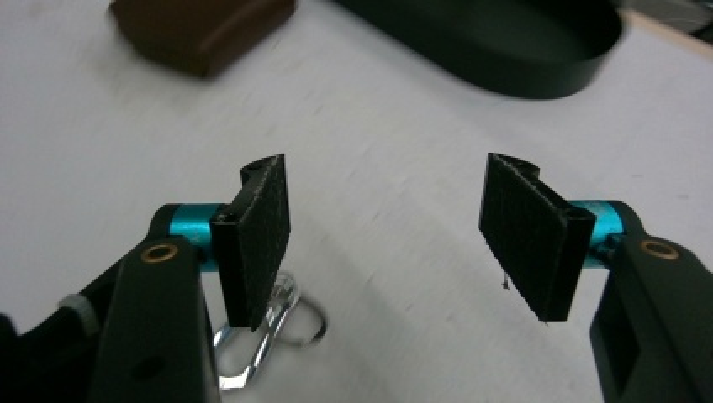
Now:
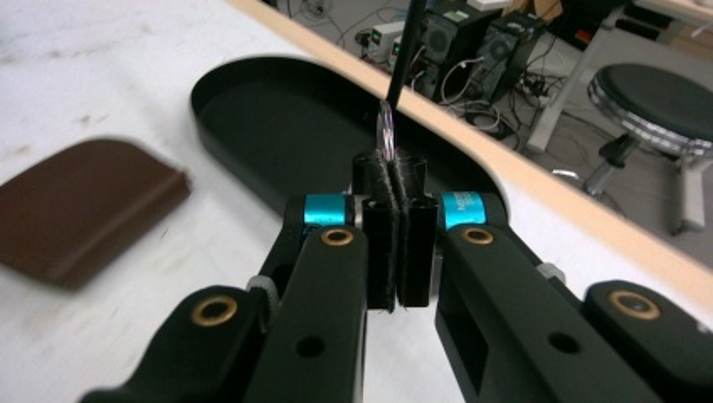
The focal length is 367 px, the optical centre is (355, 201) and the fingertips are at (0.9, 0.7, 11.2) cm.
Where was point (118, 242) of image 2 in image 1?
[242, 37]
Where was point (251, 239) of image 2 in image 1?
[359, 49]
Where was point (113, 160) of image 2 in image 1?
out of view
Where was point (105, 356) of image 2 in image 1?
[248, 126]
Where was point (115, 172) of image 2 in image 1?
out of view
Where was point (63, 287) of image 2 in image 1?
[198, 76]
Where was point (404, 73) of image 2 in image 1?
out of view
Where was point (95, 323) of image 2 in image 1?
[232, 104]
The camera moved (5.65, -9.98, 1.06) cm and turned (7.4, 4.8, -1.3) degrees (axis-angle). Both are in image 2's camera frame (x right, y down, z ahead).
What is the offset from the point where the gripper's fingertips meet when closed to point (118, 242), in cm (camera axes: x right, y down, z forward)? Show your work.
Same point in image 1: (242, 37)
Lens distortion: small
Corrected for the turn = (242, 37) rotated by (-7.4, -4.8, 1.3) degrees = (217, 85)
Disparity in y = 85 − 242 = -157 px
Pixels from centre = 85 − 201 = -116 px
Depth = (focal length × move down − pixels from centre × move ahead) / disparity = (367 × (-9.98) − (-116) × 1.06) / (-157) = (-3662.66 − (-122.96)) / (-157) = -3539.7 / (-157) = 22.5 cm
Right of the camera ≈ -14.7 cm
Down from the camera ≈ 2.6 cm
Offset = (right, down, depth) − fingertips = (-14.7, 2.6, 22.5) − (0.9, 0.7, 11.2) = (-15.6, 1.9, 11.3) cm
Is that point where the fingertips would close? no
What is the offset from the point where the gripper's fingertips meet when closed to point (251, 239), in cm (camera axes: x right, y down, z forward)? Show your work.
Same point in image 1: (359, 49)
Lens distortion: small
Corrected for the turn = (359, 49) rotated by (-7.4, -4.8, 1.3) degrees = (331, 102)
Disparity in y = 102 − 239 = -137 px
Pixels from centre = 102 − 201 = -99 px
Depth = (focal length × move down − pixels from centre × move ahead) / disparity = (367 × (-9.98) − (-99) × 1.06) / (-137) = (-3662.66 − (-104.94)) / (-137) = -3557.72 / (-137) = 26.0 cm
Right of the camera = (x − centre x) × depth / focal length = (251 − 355) × 26.0 / 367 = -7.4 cm
Down from the camera = (y − centre y) × depth / focal length = (239 − 201) × 26.0 / 367 = 2.7 cm
Offset = (right, down, depth) − fingertips = (-7.4, 2.7, 26.0) − (0.9, 0.7, 11.2) = (-8.3, 2.0, 14.8) cm
Is that point where the fingertips would close? no
